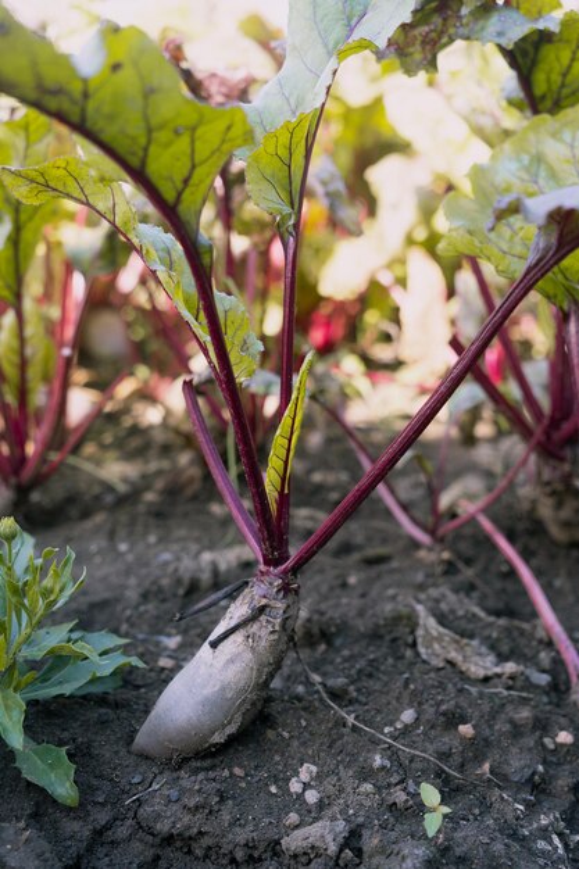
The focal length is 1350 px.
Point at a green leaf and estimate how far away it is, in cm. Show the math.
Position in the image: (286, 439)
Edge pixels: (274, 514), (310, 351)
Apparent span = √((310 − 274)² + (514 − 351)²) = 167 px
Actual span ≈ 6.8 cm
Distance from the camera = focal length × actual span / apparent span = 1350 × 6.8 / 167 = 55.0 cm
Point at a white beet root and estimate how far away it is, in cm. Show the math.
Position in the image: (220, 682)
Edge pixels: (154, 757), (296, 596)
Apparent span = √((296 − 154)² + (757 − 596)²) = 215 px
Actual span ≈ 9.1 cm
Distance from the camera = focal length × actual span / apparent span = 1350 × 9.1 / 215 = 57.1 cm
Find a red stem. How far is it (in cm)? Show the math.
Position in the image: (220, 471)
Edge pixels: (183, 382), (260, 562)
Apparent span = √((260 − 183)² + (562 − 382)²) = 196 px
Actual span ≈ 8.5 cm
Distance from the camera = focal length × actual span / apparent span = 1350 × 8.5 / 196 = 58.5 cm
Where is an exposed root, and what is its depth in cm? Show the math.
Position in the image: (375, 732)
Edge pixels: (295, 648), (482, 783)
Apparent span = √((482 − 295)² + (783 − 648)²) = 231 px
Actual span ≈ 10.3 cm
Distance from the camera = focal length × actual span / apparent span = 1350 × 10.3 / 231 = 60.2 cm
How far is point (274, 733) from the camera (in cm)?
59.7
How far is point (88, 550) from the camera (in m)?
0.793
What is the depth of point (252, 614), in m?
0.574
